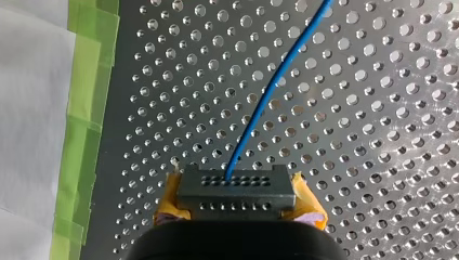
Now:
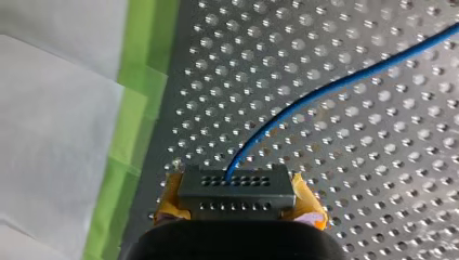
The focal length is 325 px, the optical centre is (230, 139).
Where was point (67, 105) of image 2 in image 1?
[18, 61]
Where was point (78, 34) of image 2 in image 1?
out of view
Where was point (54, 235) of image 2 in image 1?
[23, 204]
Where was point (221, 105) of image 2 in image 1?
[180, 45]
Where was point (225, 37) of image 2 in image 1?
out of view
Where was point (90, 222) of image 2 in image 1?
[57, 186]
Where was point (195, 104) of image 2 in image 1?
[153, 47]
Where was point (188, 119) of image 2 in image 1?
[147, 65]
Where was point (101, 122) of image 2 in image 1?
[55, 77]
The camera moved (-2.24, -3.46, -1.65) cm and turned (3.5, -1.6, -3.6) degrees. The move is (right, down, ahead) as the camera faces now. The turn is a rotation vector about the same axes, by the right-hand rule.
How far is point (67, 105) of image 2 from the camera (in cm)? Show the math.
Match in image 1: (18, 61)
Lens distortion: small
With the camera's turn undone = (18, 61) rotated by (-3.5, 1.6, 3.6) degrees = (38, 70)
Parallax in y = 70 − 105 = -35 px
Pixels from centre = 70 − 139 = -69 px
Depth = (focal length × move down − pixels from centre × move ahead) / parallax = (325 × (-3.46) − (-69) × (-1.65)) / (-35) = (-1124.5 − 113.85) / (-35) = -1238.35 / (-35) = 35.4 cm
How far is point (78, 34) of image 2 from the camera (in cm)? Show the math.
Match in image 1: out of view, so can't triangulate
Depth ≈ 33.1 cm
